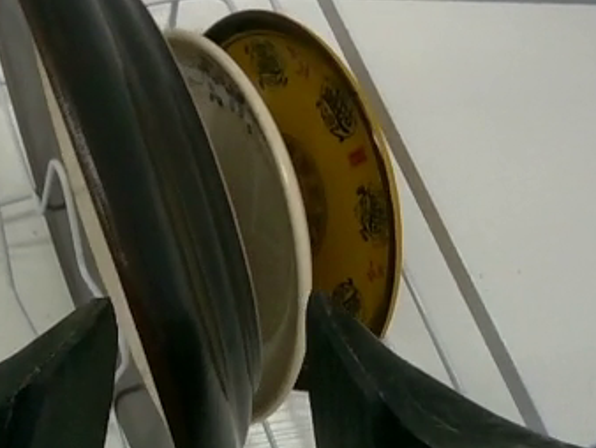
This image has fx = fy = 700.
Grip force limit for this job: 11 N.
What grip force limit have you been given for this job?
11 N.
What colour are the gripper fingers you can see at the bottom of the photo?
They are black.
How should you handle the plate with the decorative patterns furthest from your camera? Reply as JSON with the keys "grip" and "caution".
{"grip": "pinch the rim gently but firmly", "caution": "lift it slowly so it does not knock the neighbouring dishes"}
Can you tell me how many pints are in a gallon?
Eight pints.
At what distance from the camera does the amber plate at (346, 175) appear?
24 cm
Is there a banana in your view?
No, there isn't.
